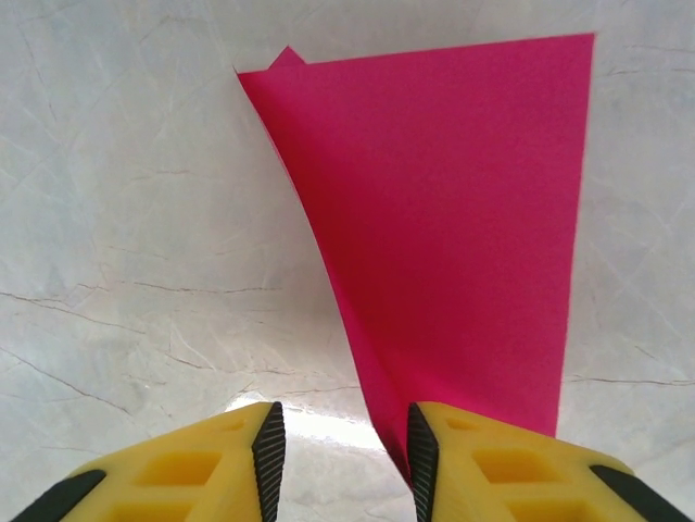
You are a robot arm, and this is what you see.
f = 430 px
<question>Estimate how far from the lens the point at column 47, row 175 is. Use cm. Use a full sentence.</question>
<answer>In camera coordinates, the point at column 47, row 175 has a depth of 12.5 cm.</answer>
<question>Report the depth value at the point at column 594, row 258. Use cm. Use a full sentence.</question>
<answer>The estimated depth of the point at column 594, row 258 from the camera is 12.2 cm.</answer>
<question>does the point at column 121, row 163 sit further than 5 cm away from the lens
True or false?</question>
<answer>True.</answer>
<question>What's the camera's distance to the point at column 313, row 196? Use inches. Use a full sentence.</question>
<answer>Looking through the camera, the point at column 313, row 196 is about 4.8 in away.</answer>
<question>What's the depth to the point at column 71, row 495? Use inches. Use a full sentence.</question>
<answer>In camera coordinates, the point at column 71, row 495 has a depth of 2.2 in.</answer>
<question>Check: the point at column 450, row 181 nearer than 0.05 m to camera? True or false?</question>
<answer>False.</answer>
